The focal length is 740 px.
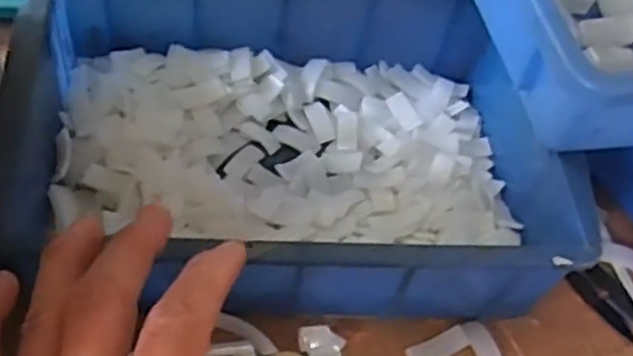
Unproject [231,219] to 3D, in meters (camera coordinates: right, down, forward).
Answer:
(-0.047, 0.023, 0.407)

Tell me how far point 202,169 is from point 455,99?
0.582ft

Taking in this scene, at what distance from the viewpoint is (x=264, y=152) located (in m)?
0.46

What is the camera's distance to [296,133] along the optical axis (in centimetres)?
47.7

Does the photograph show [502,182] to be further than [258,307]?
Yes

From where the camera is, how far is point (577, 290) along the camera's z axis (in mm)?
446

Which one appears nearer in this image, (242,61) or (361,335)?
(361,335)

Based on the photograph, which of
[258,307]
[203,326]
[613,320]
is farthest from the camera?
[613,320]

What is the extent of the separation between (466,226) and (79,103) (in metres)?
0.24

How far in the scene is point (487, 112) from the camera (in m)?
0.49

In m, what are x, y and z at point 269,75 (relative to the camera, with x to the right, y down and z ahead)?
(-0.031, -0.065, 0.480)

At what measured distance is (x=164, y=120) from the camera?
436 mm

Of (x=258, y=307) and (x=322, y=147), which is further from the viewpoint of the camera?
(x=322, y=147)

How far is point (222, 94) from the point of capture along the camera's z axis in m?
0.47

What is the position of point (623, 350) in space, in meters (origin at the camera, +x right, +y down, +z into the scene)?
(0.172, 0.098, 0.430)

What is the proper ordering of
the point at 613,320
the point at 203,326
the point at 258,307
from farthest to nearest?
the point at 613,320, the point at 258,307, the point at 203,326

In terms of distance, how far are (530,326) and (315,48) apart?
219mm

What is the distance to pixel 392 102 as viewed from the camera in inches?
19.20

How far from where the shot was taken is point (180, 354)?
0.723 ft

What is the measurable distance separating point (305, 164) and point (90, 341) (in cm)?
24.8

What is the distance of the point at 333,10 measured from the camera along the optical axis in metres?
0.48

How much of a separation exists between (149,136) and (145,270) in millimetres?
188

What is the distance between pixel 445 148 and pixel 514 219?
0.06m
